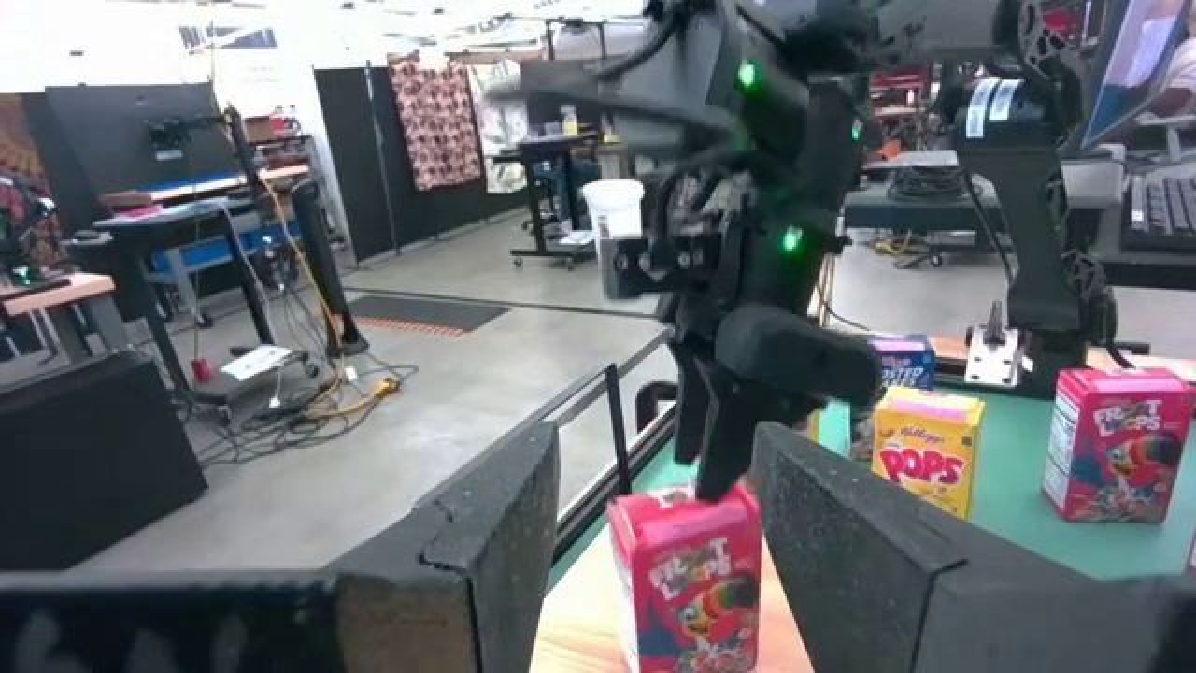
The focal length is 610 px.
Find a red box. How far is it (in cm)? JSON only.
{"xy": [686, 541], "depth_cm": 29.5}
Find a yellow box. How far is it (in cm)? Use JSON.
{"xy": [927, 421], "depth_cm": 45.8}
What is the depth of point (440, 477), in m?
2.223
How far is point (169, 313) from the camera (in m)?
3.898
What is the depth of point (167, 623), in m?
0.036
